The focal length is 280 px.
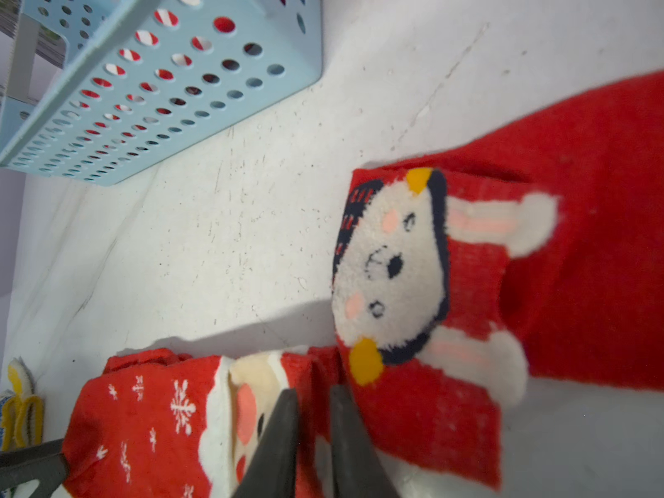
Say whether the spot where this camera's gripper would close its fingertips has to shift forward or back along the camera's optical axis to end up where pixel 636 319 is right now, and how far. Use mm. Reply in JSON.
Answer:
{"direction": "back", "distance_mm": 18}

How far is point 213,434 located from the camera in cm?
13.7

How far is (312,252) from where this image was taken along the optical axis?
5.52 inches

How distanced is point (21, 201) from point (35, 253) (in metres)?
0.217

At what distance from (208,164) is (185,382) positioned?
13.5 cm

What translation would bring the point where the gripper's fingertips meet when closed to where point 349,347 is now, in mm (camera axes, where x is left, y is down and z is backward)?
(-12, -18, 1)

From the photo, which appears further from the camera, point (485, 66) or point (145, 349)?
point (145, 349)

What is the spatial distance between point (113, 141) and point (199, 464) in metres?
0.203

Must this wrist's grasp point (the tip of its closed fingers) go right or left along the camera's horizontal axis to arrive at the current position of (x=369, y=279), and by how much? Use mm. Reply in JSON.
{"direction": "right", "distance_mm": 20}

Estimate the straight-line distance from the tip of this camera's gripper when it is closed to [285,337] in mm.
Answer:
51

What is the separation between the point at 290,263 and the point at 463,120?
0.097 m

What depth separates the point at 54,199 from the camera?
0.397 metres

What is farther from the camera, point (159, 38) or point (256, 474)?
point (159, 38)

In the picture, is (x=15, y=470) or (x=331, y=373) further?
(x=15, y=470)

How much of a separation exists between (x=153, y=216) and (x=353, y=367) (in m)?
0.221

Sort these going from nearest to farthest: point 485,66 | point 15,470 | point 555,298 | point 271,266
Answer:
point 555,298 → point 485,66 → point 271,266 → point 15,470

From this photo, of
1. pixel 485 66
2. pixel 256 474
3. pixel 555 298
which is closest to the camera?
pixel 256 474

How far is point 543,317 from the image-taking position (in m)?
0.086

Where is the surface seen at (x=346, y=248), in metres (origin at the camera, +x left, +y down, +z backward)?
(-0.005, 0.000, -0.110)

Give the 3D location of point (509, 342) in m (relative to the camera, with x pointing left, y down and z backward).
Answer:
(-0.044, 0.022, -0.074)

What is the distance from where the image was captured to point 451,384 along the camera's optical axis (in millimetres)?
79

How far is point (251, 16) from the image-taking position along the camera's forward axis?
0.350 ft

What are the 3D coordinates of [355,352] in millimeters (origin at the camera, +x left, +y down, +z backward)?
(-7, 32, -94)

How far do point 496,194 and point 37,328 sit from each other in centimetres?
56.2

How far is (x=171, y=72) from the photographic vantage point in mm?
130

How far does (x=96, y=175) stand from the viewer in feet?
0.814

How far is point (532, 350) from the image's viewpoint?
0.292 feet
